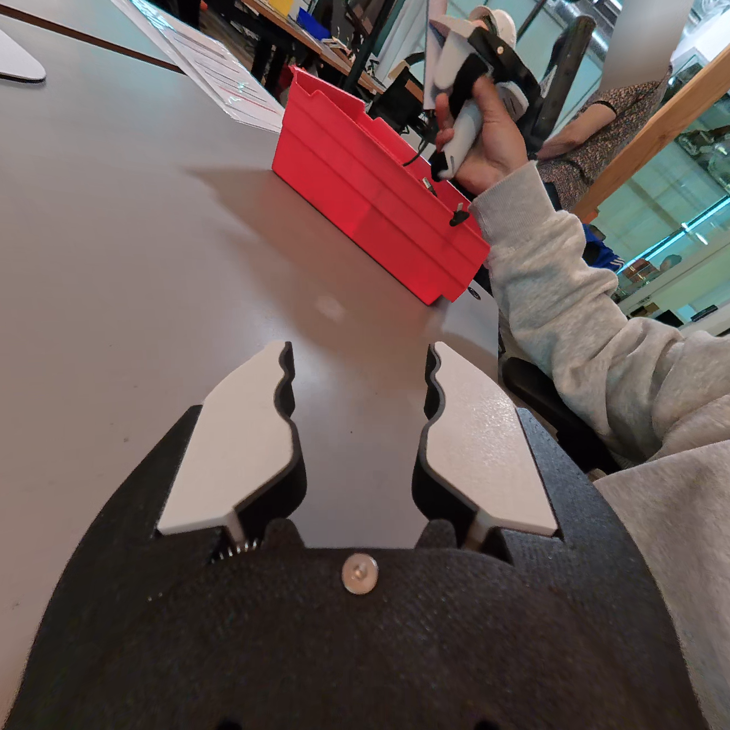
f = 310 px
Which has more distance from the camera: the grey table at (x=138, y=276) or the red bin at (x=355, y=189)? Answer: red bin
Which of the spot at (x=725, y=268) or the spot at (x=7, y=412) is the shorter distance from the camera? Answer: spot at (x=7, y=412)
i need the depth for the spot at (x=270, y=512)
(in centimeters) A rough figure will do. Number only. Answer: 7
